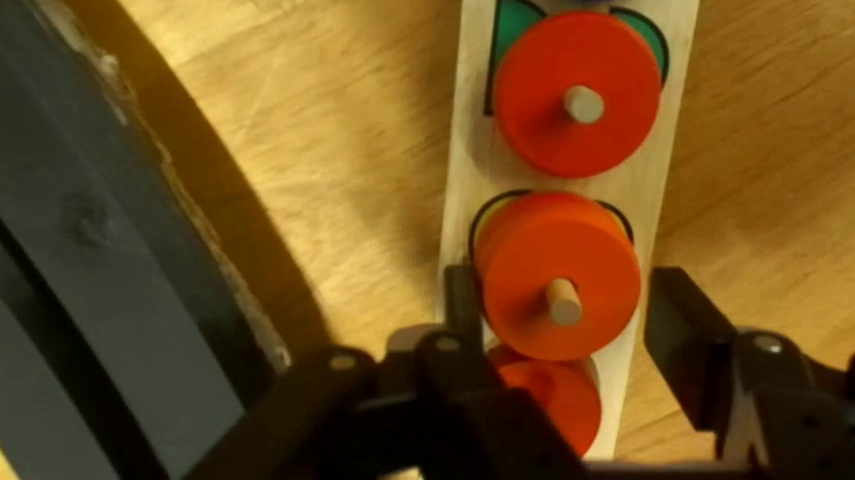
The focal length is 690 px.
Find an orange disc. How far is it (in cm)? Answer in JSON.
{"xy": [538, 271], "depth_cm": 15.6}
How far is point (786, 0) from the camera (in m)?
0.170
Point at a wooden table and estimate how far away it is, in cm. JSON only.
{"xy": [826, 113], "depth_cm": 17.9}
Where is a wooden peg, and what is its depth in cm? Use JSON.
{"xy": [563, 302], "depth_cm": 15.0}
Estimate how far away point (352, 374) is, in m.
0.114
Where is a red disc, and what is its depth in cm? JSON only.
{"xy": [543, 113], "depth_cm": 15.4}
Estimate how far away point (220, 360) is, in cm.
15.1
